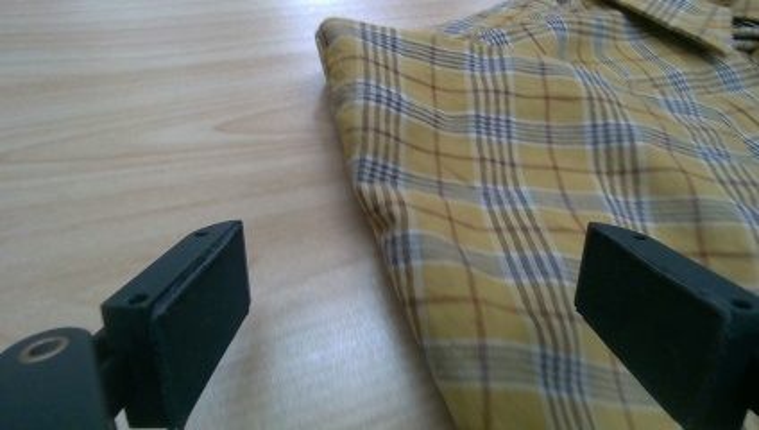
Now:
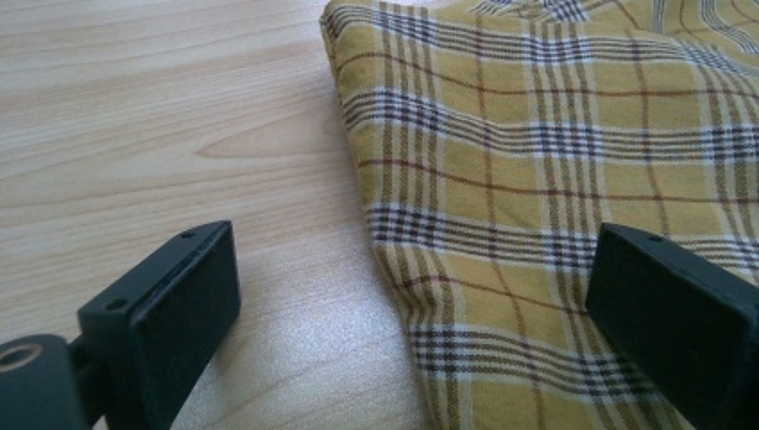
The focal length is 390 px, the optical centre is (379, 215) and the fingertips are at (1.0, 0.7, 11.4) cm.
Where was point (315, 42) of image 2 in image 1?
[308, 53]
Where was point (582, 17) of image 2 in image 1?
[508, 45]
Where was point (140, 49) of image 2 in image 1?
[164, 49]
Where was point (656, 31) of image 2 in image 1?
[558, 57]
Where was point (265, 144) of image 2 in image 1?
[269, 124]
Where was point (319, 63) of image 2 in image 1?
[312, 69]
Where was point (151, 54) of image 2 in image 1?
[173, 54]
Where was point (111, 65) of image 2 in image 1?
[139, 60]
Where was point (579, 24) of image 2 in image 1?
[505, 48]
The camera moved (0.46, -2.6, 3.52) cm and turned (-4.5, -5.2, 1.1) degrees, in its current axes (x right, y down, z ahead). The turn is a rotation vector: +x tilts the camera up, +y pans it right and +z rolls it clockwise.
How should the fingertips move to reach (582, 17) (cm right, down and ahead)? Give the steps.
Match in image 1: (508, 45)
Lens distortion: small
Corrected for the turn = (508, 45) rotated by (4.5, 5.2, -1.1) degrees = (551, -3)
Disparity in x = 551 - 582 = -31 px
Pixels from centre = 551 - 379 = 172 px
Depth = (focal length * move right - pixels from centre * move ahead) / disparity = (390 * 0.46 - 172 * 3.52) / (-31) = (179.4 - 605.44) / (-31) = -426.04 / (-31) = 13.7 cm
Right of the camera = (x - centre x) * depth / focal length = (582 - 379) * 13.7 / 390 = 7.1 cm
Down from the camera = (y - centre y) * depth / focal length = (17 - 215) * 13.7 / 390 = -7.0 cm
From the fingertips = (right, down, depth) - fingertips = (7.1, -7.0, 13.7) - (1.0, 0.7, 11.4) = (6.1, -7.7, 2.3) cm
Between the fingers? no
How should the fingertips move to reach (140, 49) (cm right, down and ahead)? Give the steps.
Match in image 1: (164, 49)
Lens distortion: small
Corrected for the turn = (164, 49) rotated by (4.5, 5.2, -1.1) degrees = (198, 24)
Disparity in x = 198 - 140 = 58 px
Pixels from centre = 198 - 379 = -181 px
Depth = (focal length * move right - pixels from centre * move ahead) / disparity = (390 * 0.46 - (-181) * 3.52) / 58 = (179.4 - (-637.12)) / 58 = 816.52 / 58 = 14.1 cm
Right of the camera = (x - centre x) * depth / focal length = (140 - 379) * 14.1 / 390 = -8.6 cm
Down from the camera = (y - centre y) * depth / focal length = (49 - 215) * 14.1 / 390 = -6.0 cm
From the fingertips = (right, down, depth) - fingertips = (-8.6, -6.0, 14.1) - (1.0, 0.7, 11.4) = (-9.6, -6.7, 2.7) cm
Between the fingers? no
